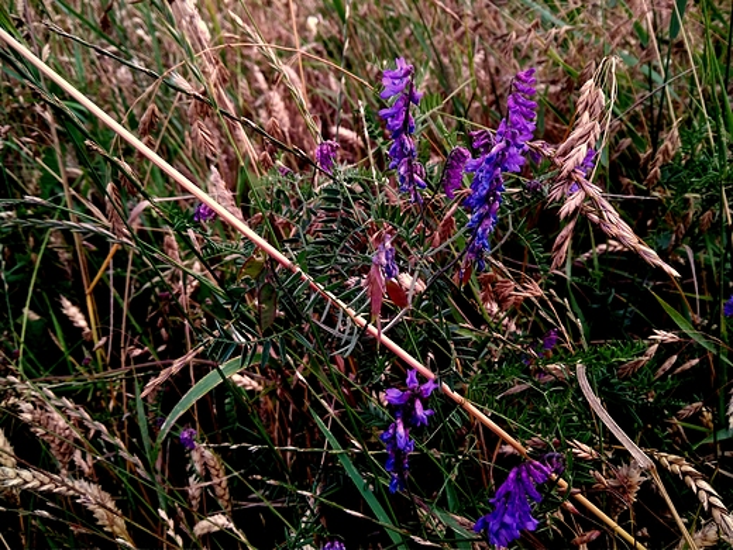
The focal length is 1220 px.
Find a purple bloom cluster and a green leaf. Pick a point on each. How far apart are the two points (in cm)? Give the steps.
Purple bloom cluster: pixel (498, 164), depth ≈ 44.3 cm
Green leaf: pixel (198, 395), depth ≈ 53.9 cm
Gap in the image plane ≈ 15.4 cm
Depth gap = 53.9 - 44.3 = 9.6 cm
Total distance = √(gap in the image plane² + depth gap²) = √(15.4² + 9.6²) = 18.1 cm
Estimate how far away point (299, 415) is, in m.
0.59
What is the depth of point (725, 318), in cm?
58.4
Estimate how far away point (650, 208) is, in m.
0.65
